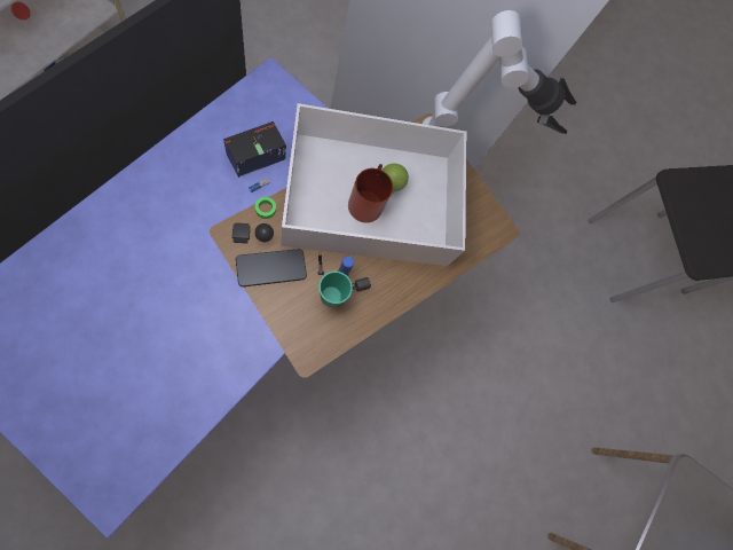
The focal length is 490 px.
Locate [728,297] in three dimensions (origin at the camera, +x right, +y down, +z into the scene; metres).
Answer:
(1.711, 0.105, 2.314)

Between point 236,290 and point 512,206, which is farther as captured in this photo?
point 512,206

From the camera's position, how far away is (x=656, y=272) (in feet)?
7.49

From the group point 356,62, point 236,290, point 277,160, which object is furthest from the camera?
point 356,62

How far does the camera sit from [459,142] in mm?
1185

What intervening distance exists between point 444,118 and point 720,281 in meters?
1.65

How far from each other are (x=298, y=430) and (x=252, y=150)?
1.11 m

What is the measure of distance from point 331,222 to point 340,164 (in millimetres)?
158

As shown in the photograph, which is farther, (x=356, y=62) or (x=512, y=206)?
(x=512, y=206)

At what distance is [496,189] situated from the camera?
7.383ft

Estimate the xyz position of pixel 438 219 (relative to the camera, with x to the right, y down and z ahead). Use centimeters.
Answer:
(17.8, -13.8, 121.9)

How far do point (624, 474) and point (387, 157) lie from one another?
1668 millimetres

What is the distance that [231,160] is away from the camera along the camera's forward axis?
113.4cm

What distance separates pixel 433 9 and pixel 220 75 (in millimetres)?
596

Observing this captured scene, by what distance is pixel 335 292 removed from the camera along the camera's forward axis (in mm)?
1120

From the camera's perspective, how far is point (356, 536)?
1.75m

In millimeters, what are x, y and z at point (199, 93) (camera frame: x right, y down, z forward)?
(-456, -497, 1342)

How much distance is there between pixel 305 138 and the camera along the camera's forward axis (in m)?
1.22

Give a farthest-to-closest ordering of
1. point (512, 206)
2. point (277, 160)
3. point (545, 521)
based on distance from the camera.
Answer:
point (512, 206) > point (545, 521) > point (277, 160)

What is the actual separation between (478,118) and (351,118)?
0.44 metres

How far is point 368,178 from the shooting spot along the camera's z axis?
3.727 feet

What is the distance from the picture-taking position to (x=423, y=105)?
1.51 meters
